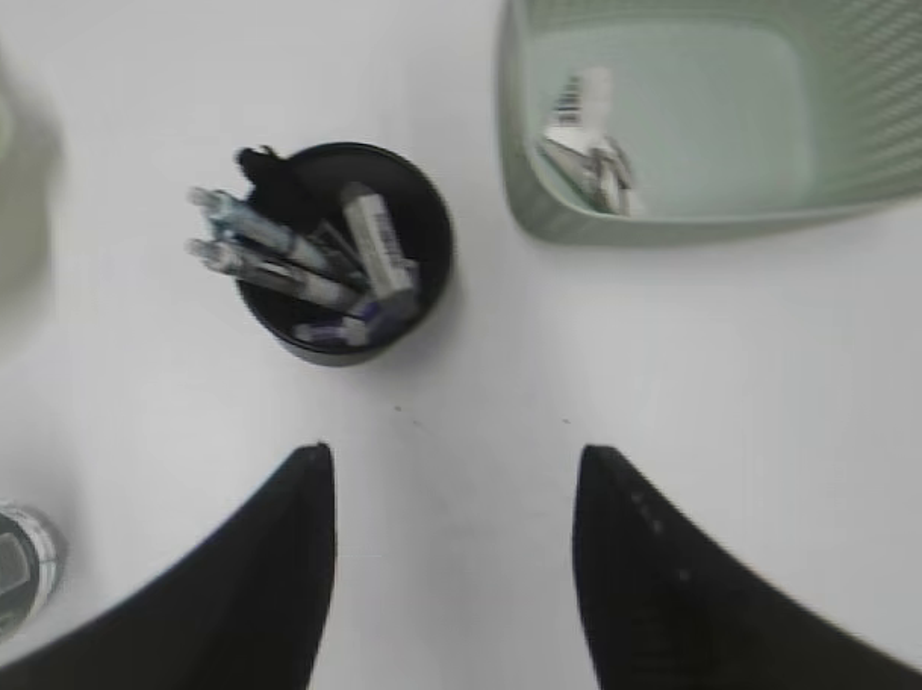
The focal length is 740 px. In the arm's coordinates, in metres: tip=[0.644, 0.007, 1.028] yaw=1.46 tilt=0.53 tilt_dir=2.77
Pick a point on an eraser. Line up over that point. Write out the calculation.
Eraser: pixel (374, 239)
Spot straight below the gripper: (367, 443)
Error right in the image ~ -0.004 m
Error up in the image ~ 0.084 m
Image right, in the arm's axes = (cos(yaw), sin(yaw)) = (cos(1.46), sin(1.46)) = (0.111, 0.994)
Image up, in the arm's axes = (-sin(yaw), cos(yaw)) = (-0.994, 0.111)
Move = error right * image right + error up * image up = -0.004 * (0.111, 0.994) + 0.084 * (-0.994, 0.111) = (-0.084, 0.005) m
Goal = tip + move = (0.644, 0.007) + (-0.084, 0.005) = (0.560, 0.012) m
Distance to move = sqrt((-0.084)**2 + 0.005**2) = 0.084 m
Lined up to begin with (within 0.02 m)? 0.084 >= 0.02, so no
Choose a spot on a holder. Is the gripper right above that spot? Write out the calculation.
Holder: pixel (344, 253)
Spot straight below the gripper: (367, 443)
Error right in the image ~ -0.015 m
Error up in the image ~ 0.083 m
Image right, in the arm's axes = (cos(yaw), sin(yaw)) = (cos(1.46), sin(1.46)) = (0.111, 0.994)
Image up, in the arm's axes = (-sin(yaw), cos(yaw)) = (-0.994, 0.111)
Move = error right * image right + error up * image up = -0.015 * (0.111, 0.994) + 0.083 * (-0.994, 0.111) = (-0.084, -0.006) m
Goal = tip + move = (0.644, 0.007) + (-0.084, -0.006) = (0.560, 0.001) m
Distance to move = sqrt((-0.084)**2 + (-0.006)**2) = 0.084 m
Lined up (within 0.02 m)? 0.084 >= 0.02, so no
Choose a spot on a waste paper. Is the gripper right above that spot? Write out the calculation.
Waste paper: pixel (589, 144)
Spot straight below the gripper: (367, 443)
Error right in the image ~ 0.115 m
Error up in the image ~ 0.160 m
Image right, in the arm's axes = (cos(yaw), sin(yaw)) = (cos(1.46), sin(1.46)) = (0.111, 0.994)
Image up, in the arm's axes = (-sin(yaw), cos(yaw)) = (-0.994, 0.111)
Move = error right * image right + error up * image up = 0.115 * (0.111, 0.994) + 0.160 * (-0.994, 0.111) = (-0.146, 0.132) m
Goal = tip + move = (0.644, 0.007) + (-0.146, 0.132) = (0.498, 0.139) m
Distance to move = sqrt((-0.146)**2 + 0.132**2) = 0.197 m
Lined up (within 0.02 m)? 0.197 >= 0.02, so no
